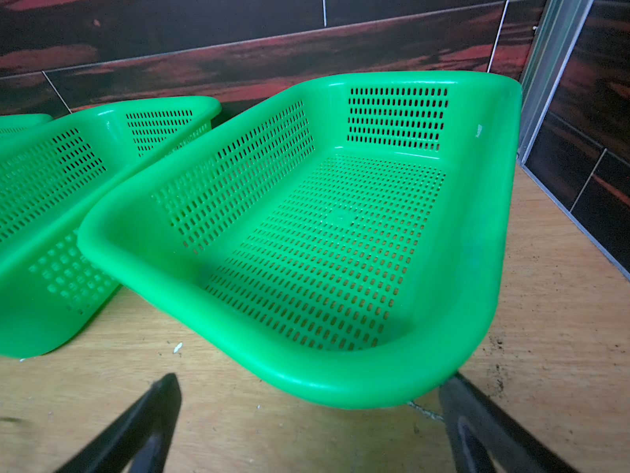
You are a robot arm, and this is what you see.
(1) Point <203, 213> closer than 6.2 inches to the lens?
Solution: No
(2) For the log: distance between point <390, 239> and point <548, 329>, in inches? Digits only.
Solution: 5.1
(3) Range to point <549, 112>, in inches? Digits only.
Solution: 14.4
(4) How far away from the viewer does point <548, 329> sit, in inches? Digits only.
Solution: 7.6
